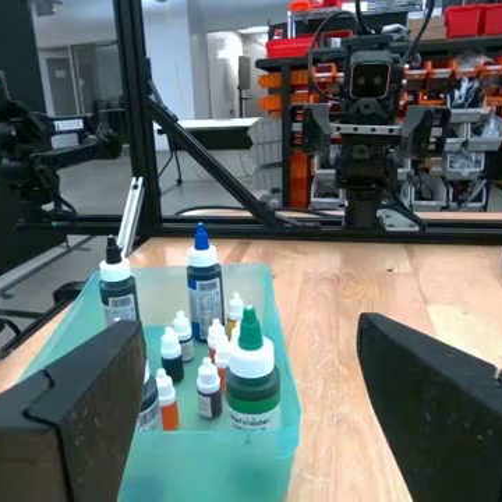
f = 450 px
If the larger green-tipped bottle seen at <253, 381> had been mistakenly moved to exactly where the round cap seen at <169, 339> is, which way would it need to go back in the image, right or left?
right

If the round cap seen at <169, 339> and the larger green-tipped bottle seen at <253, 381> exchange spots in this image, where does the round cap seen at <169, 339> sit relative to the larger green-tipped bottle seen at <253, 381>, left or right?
right

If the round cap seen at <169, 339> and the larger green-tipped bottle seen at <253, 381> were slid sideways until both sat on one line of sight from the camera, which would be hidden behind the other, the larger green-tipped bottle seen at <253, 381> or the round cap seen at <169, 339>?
the round cap

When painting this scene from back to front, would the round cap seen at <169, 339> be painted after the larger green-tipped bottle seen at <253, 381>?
no

